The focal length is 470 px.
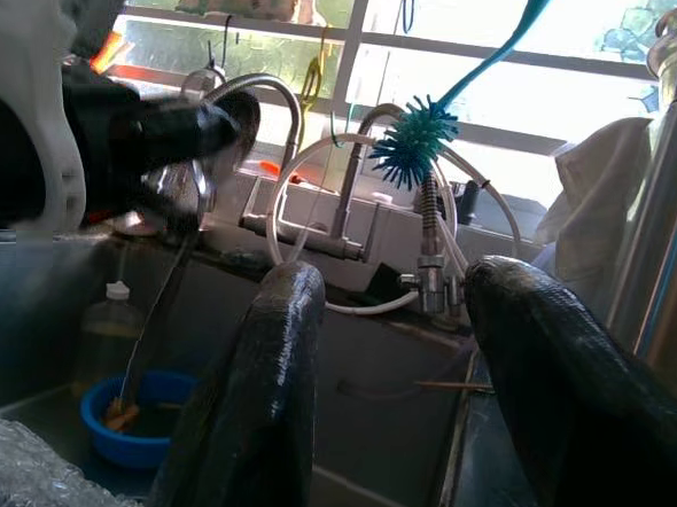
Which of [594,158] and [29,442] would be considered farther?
[594,158]

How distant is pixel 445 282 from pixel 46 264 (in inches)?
19.44

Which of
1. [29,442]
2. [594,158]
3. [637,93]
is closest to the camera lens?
[29,442]

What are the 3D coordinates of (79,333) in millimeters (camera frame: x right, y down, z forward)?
(-359, 111, 627)

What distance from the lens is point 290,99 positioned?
0.603 meters

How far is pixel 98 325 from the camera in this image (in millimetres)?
615

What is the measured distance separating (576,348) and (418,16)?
0.680m

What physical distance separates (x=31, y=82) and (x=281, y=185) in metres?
0.469

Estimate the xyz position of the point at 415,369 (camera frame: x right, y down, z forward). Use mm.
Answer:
(93, 140, 541)

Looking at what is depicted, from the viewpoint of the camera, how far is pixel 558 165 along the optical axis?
0.443m

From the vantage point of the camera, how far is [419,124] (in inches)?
16.53

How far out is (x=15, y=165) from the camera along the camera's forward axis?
15.4 cm

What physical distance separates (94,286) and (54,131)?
21.68 inches

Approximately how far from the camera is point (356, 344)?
568 mm

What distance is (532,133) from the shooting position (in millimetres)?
575

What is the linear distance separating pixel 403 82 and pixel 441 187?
0.178 m

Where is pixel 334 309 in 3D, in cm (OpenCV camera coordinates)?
(-0.5, 6.8, 55.4)

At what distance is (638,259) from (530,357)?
24.2 cm

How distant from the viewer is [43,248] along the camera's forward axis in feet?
1.839

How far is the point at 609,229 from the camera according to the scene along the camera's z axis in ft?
1.257

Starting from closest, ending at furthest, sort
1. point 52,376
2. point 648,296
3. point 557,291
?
1. point 557,291
2. point 648,296
3. point 52,376

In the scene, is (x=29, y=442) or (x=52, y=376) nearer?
(x=29, y=442)
